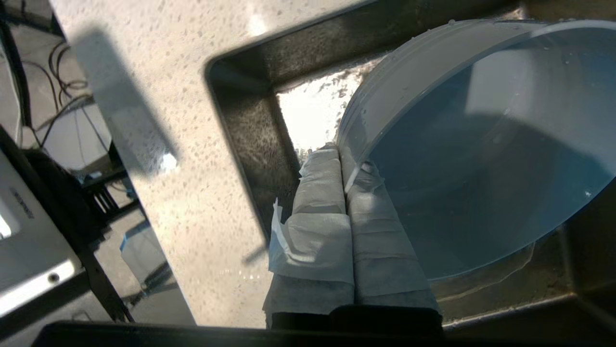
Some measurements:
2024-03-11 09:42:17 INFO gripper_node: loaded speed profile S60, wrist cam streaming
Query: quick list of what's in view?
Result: taped gripper fingers, plastic container, metal basin, speckled counter, cables
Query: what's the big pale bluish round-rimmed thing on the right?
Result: a plastic tub or bowl
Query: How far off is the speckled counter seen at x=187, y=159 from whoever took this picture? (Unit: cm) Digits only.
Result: 27.5
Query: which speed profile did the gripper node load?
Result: S60
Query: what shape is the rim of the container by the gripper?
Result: It's round, showing as an oval from this angle.
